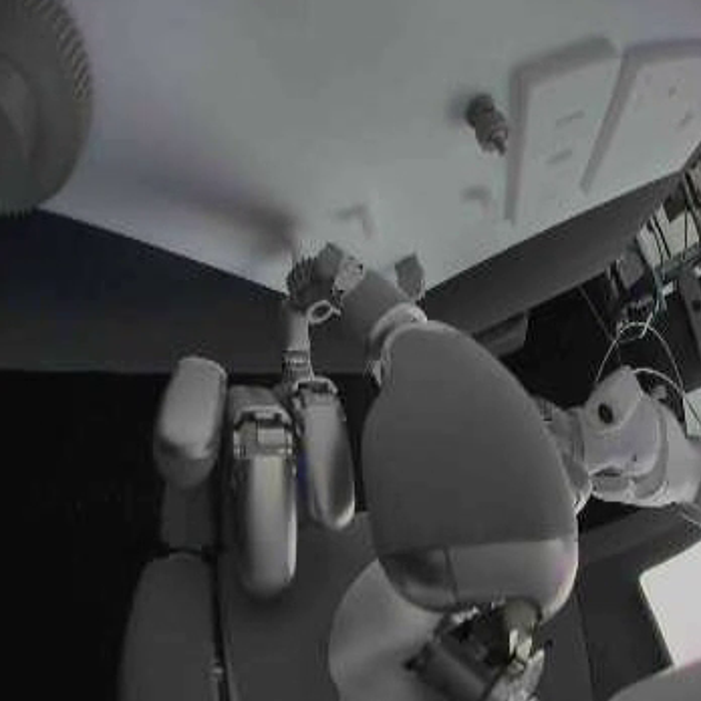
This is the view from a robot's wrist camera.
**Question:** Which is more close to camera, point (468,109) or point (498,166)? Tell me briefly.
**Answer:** Point (468,109), I think.

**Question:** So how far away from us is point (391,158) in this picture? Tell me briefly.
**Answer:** About 0.107 m from the camera.

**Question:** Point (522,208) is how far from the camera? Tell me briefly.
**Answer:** About 0.155 m.

